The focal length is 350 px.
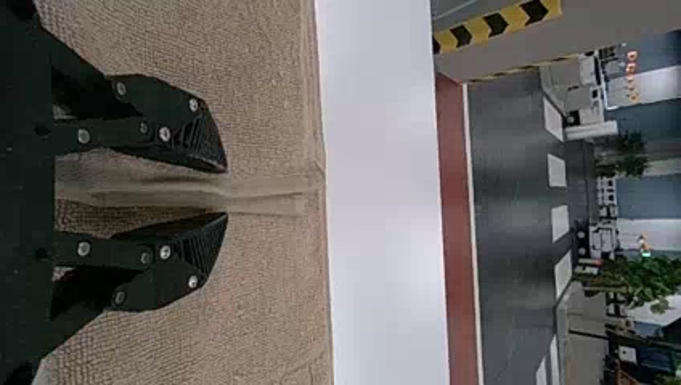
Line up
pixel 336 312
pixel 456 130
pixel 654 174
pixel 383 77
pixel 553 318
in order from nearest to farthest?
pixel 336 312 < pixel 383 77 < pixel 456 130 < pixel 553 318 < pixel 654 174

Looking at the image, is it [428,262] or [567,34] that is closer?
[428,262]

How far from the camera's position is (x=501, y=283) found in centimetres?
352.0

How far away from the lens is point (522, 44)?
2081 millimetres

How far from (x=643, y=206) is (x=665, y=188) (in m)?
0.861

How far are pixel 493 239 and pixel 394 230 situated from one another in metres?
3.358

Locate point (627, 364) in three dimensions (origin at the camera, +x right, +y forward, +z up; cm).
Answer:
(867.7, 1067.3, -537.3)

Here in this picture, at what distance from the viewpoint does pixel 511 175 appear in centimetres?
404.4

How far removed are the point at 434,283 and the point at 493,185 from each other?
335.5 centimetres

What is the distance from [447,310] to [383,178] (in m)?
2.489

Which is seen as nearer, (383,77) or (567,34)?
(383,77)

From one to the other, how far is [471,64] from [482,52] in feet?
0.643

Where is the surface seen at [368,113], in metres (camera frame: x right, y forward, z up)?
(0.023, 0.351, 0.079)

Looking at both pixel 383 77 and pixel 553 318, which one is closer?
pixel 383 77

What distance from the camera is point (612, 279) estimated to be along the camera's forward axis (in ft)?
23.281

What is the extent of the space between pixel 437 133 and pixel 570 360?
5806 millimetres

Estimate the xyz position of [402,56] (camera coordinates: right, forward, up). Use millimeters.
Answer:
(66, 408, 158)

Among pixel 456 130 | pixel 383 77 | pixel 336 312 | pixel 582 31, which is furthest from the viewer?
pixel 456 130

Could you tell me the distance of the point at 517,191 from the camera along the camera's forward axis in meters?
4.214

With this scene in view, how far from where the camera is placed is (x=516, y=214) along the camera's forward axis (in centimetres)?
410.9

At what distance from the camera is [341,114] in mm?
318

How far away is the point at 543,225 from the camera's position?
5.233 m

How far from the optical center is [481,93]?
10.993 feet
